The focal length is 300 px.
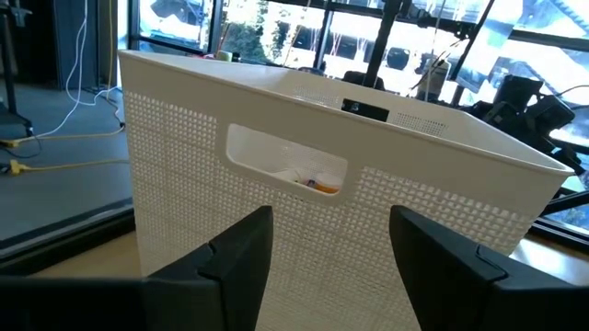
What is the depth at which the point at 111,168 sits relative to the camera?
226.0 cm

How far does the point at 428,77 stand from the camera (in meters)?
1.233

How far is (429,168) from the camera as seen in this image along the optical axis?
0.452 feet

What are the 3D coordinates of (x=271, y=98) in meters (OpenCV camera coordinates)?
(-0.013, -0.035, 0.151)

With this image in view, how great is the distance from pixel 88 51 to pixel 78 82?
0.391m

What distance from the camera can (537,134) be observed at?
485 millimetres

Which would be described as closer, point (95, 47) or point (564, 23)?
point (564, 23)

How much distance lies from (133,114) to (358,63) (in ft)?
10.979

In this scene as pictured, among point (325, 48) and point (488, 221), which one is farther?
point (325, 48)

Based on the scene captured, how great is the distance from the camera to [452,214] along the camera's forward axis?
142 mm

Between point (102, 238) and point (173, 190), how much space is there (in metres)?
0.198

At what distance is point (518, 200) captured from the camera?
129 millimetres

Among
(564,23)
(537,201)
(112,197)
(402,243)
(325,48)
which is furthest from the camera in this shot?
(325,48)

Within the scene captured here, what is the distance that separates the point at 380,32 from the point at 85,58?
12.798ft

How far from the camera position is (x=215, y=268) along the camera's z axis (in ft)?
0.204

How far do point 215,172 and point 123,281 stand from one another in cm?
15.0

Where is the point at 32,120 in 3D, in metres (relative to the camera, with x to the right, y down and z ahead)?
(-2.367, -0.424, 2.638)

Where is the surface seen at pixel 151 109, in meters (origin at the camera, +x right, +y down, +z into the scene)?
(-0.091, -0.037, 0.186)

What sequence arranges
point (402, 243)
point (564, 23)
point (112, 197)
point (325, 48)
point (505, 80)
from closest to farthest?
point (402, 243)
point (505, 80)
point (112, 197)
point (564, 23)
point (325, 48)

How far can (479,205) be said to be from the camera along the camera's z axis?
13.6cm

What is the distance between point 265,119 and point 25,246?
288 millimetres

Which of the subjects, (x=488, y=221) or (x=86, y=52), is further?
(x=86, y=52)

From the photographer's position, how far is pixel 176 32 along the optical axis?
397.2 cm
